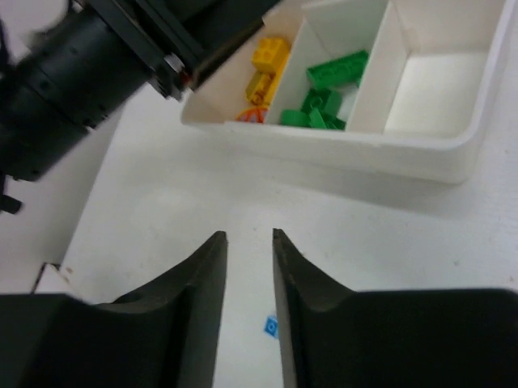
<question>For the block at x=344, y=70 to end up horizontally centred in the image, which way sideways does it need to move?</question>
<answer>left</answer>
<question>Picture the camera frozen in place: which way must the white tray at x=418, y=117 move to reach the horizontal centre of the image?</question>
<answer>left</answer>
